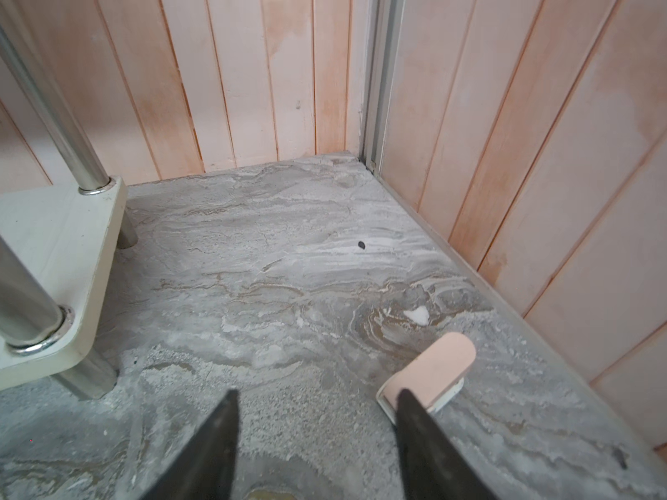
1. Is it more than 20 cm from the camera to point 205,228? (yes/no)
yes
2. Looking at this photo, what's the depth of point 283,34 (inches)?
around 14.5 in
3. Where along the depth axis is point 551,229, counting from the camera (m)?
around 0.251 m
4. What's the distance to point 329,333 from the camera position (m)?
around 0.237 m
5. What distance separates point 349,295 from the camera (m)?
around 0.267 m
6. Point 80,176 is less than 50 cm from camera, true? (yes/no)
yes
